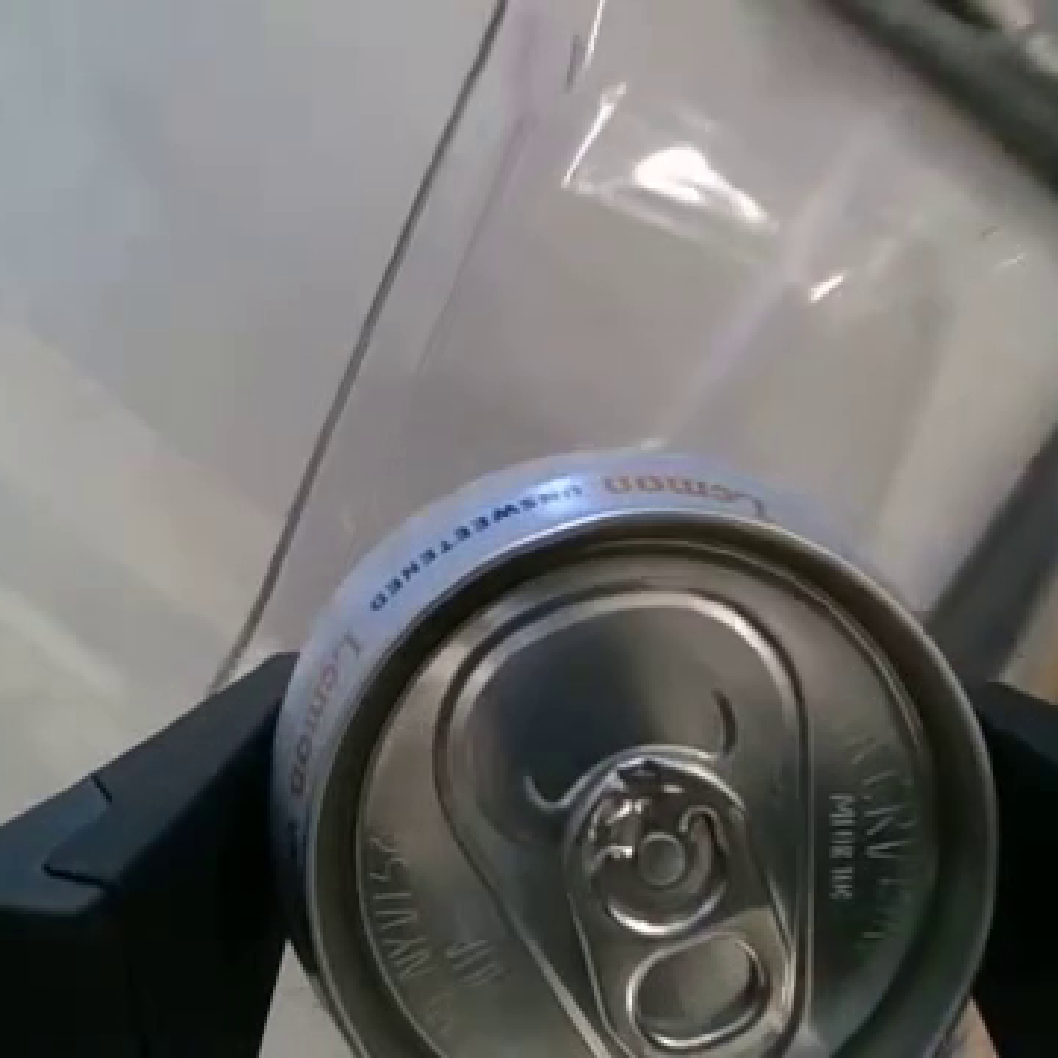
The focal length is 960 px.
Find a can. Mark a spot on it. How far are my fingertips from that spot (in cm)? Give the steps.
Where the fingertips would meet: pixel (605, 694), depth ≈ 10.9 cm
Can: pixel (633, 794), depth ≈ 8.7 cm
Ahead = object depth - fingertip depth = 8.7 - 10.9 = -2.2 cm
Right of the fingertips ≈ 0.0 cm
Down from the fingertips ≈ 0.5 cm
Total distance = √(ahead² + right² + down²) = √((-2.2)² + 0.0² + 0.5²) = 2.3 cm
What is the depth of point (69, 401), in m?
0.282
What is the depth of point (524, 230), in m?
0.304
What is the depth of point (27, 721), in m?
0.275
